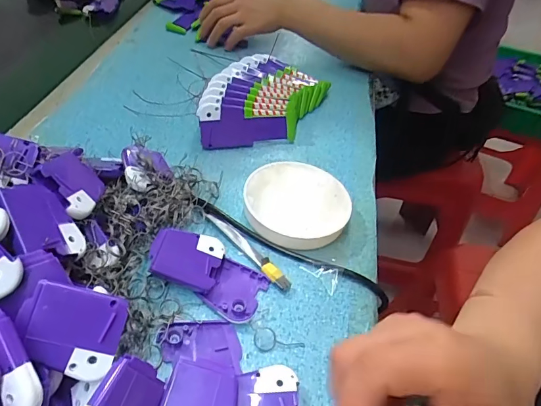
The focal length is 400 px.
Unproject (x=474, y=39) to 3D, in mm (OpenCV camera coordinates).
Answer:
(326, -263, 676)

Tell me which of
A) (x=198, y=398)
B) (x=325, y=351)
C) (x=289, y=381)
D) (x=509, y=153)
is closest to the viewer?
(x=198, y=398)

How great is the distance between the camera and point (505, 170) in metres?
1.604

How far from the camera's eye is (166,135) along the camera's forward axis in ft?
1.602

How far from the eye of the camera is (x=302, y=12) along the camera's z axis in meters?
0.618

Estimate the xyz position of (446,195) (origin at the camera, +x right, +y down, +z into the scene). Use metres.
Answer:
(0.394, -0.016, 0.945)

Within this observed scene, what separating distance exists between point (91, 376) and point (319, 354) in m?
0.173

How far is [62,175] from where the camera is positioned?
310mm

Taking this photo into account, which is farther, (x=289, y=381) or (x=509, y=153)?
(x=509, y=153)

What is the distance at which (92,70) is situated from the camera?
0.578 m

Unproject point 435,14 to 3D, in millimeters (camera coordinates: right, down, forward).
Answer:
(229, -263, 581)

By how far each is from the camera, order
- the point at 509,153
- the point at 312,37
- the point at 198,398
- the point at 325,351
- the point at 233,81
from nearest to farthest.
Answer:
the point at 198,398 < the point at 325,351 < the point at 233,81 < the point at 312,37 < the point at 509,153

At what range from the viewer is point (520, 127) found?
1112 millimetres

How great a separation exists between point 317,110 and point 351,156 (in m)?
0.101

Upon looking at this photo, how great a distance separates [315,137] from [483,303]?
0.955 feet

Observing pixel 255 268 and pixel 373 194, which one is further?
pixel 373 194

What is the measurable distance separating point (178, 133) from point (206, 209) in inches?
5.19

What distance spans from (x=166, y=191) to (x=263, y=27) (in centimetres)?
39.4

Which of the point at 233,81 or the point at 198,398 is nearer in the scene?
the point at 198,398

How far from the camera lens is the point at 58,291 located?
239mm

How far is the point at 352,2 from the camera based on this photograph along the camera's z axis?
901mm

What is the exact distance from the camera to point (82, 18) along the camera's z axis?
71.3 centimetres

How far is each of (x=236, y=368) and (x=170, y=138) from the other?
28.7 cm
